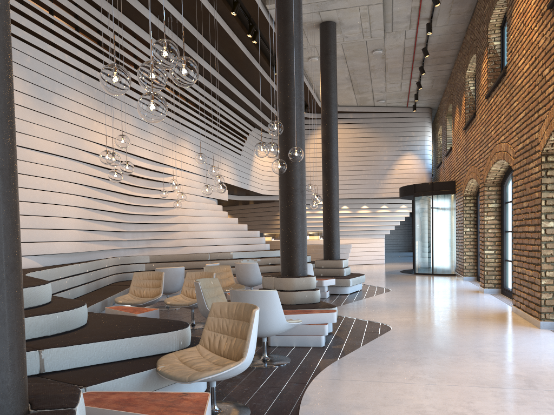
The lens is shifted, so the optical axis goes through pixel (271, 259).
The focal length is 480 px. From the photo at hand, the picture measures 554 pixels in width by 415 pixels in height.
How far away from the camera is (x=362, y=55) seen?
42.7ft

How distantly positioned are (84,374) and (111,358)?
0.27 metres

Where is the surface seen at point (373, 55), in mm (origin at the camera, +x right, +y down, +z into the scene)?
(2774, -5554, 13026)

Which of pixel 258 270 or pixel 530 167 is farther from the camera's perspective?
pixel 258 270

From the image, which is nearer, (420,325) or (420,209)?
(420,325)

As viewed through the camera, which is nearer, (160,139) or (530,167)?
(530,167)

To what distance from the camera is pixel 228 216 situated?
72.2 feet

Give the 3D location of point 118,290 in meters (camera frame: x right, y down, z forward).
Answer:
(-2.69, 0.56, 8.38)

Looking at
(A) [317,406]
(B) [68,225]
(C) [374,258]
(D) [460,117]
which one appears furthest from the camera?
(C) [374,258]

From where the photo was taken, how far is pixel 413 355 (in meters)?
4.92

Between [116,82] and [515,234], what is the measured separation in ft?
21.5

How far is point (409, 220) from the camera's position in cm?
3465

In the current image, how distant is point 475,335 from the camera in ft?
19.0

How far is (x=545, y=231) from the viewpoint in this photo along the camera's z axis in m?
6.03

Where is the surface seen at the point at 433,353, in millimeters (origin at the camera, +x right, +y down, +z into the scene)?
(1683, 986, 4967)

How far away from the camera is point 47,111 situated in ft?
22.2

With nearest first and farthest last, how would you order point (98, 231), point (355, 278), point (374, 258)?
1. point (98, 231)
2. point (355, 278)
3. point (374, 258)

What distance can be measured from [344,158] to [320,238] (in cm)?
351

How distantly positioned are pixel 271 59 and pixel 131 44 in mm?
4759

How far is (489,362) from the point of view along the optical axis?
4588 mm

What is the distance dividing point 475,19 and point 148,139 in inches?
295

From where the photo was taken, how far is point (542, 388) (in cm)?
379

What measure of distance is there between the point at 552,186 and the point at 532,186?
441 mm
